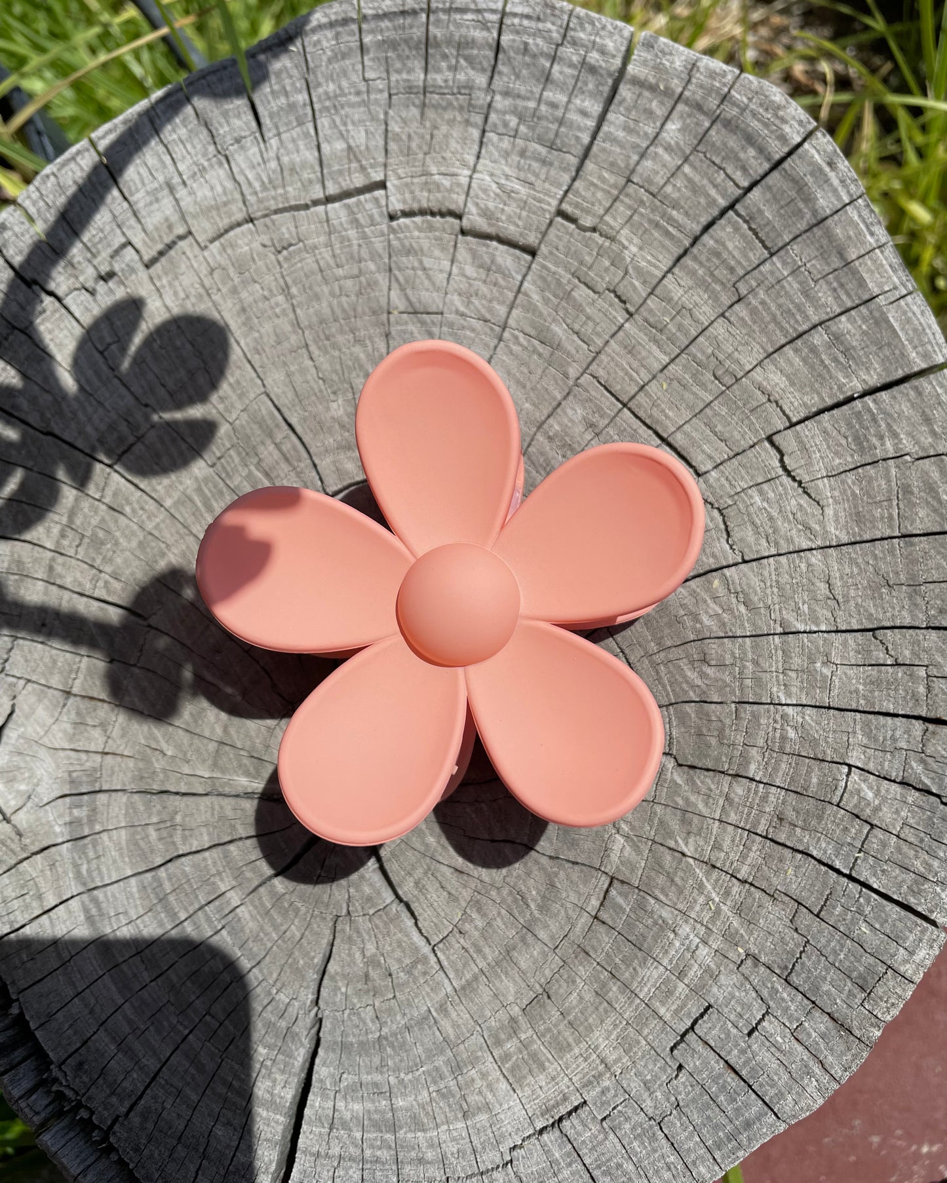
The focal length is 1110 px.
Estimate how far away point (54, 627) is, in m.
0.168
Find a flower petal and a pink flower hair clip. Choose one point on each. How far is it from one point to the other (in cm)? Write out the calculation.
Flower petal: pixel (438, 445), depth ≈ 16.1 cm
Pink flower hair clip: pixel (459, 607), depth ≈ 15.1 cm
Gap across the image ≈ 2.4 cm
Depth gap = 16.1 − 15.1 = 1.0 cm
Distance = √(gap across the image² + depth gap²) = √(2.4² + 1.0²) = 2.6 cm
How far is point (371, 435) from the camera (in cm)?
15.9
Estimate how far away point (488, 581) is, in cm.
15.2
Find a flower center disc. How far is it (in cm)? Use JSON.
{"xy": [458, 604], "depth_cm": 15.1}
